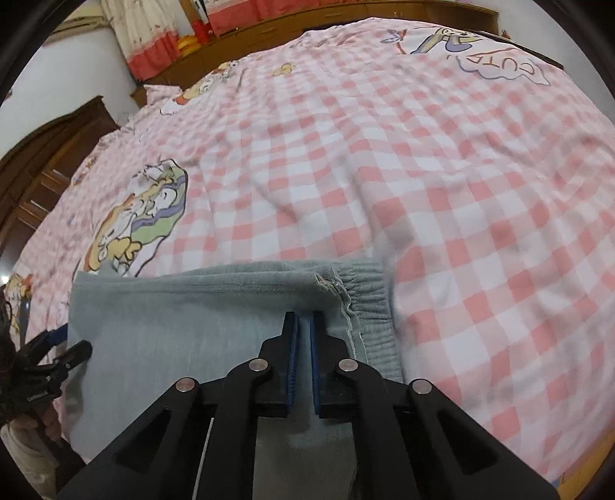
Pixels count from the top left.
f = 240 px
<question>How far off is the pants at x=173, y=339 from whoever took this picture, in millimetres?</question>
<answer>About 123 millimetres.</answer>
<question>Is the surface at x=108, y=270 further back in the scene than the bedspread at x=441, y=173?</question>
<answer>Yes.</answer>
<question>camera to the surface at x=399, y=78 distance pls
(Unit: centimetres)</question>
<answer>About 23.2 centimetres from the camera.</answer>
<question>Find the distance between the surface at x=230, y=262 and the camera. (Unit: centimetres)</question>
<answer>I'd say 16.4 centimetres.</answer>
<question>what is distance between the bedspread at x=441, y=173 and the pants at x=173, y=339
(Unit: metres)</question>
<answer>I get 0.210 metres.</answer>
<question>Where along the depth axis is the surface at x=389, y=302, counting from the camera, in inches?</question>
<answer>About 3.8 inches.</answer>
